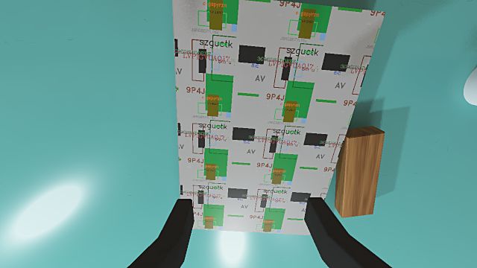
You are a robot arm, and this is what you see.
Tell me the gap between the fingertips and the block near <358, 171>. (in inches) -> I'd put it at 5.7 inches.
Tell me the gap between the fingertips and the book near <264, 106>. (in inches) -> I'd put it at 3.7 inches.
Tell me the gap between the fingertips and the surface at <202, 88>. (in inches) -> I'd put it at 4.3 inches.
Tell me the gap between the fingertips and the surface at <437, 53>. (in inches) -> I'd put it at 8.9 inches.
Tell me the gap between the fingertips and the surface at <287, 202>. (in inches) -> I'd put it at 4.4 inches.
